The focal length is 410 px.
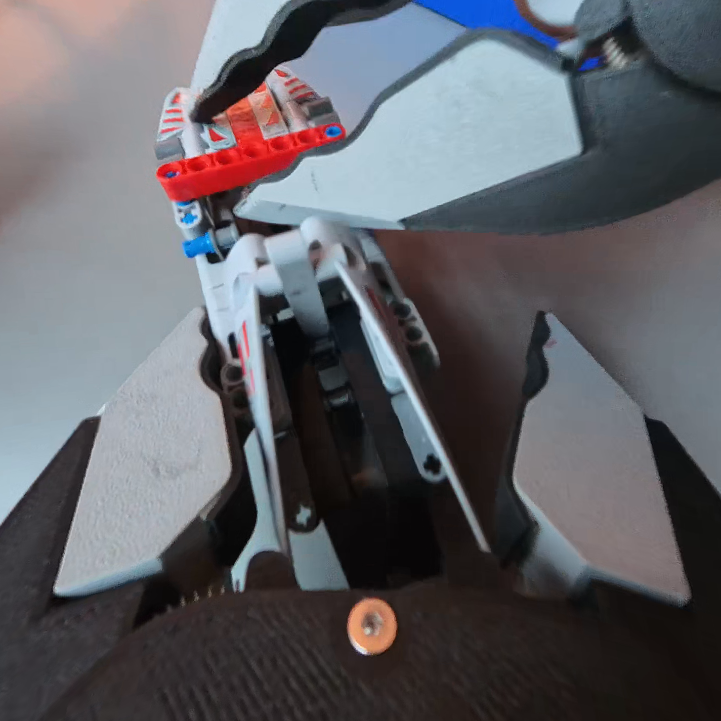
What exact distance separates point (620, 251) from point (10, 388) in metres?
0.27

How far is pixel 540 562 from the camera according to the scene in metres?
0.07

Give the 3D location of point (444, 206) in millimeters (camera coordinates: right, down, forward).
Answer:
(19, -34, 88)

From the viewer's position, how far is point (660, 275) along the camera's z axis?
0.590 ft

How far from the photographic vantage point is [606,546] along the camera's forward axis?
2.44 inches

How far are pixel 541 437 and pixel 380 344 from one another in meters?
0.04

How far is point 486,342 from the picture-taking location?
17.3cm

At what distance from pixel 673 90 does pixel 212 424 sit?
10.0cm

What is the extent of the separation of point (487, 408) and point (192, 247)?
0.12 metres

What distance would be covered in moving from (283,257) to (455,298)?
0.361 feet

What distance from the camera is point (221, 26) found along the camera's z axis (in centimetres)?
9.1

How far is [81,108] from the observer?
0.23 meters

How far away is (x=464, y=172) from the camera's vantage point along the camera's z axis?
0.268ft

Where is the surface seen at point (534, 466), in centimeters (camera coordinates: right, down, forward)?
(3.2, 1.9, 7.4)

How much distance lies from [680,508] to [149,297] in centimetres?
19.7

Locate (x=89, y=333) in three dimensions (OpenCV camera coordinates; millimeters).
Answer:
(-116, -12, 181)

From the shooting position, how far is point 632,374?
6.50 inches

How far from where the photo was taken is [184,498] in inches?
2.82
